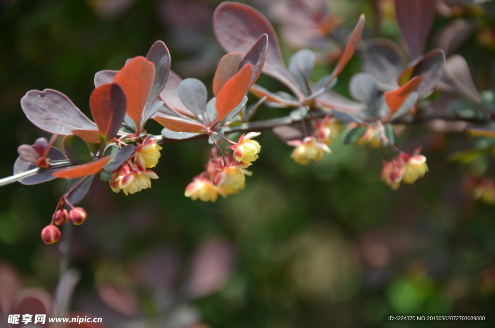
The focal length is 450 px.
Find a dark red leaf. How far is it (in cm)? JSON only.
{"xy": [160, 70], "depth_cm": 13.6}
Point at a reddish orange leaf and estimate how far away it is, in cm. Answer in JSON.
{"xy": [136, 85], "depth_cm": 12.7}
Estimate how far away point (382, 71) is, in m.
0.181
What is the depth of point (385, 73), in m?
0.181
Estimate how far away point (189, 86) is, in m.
0.145
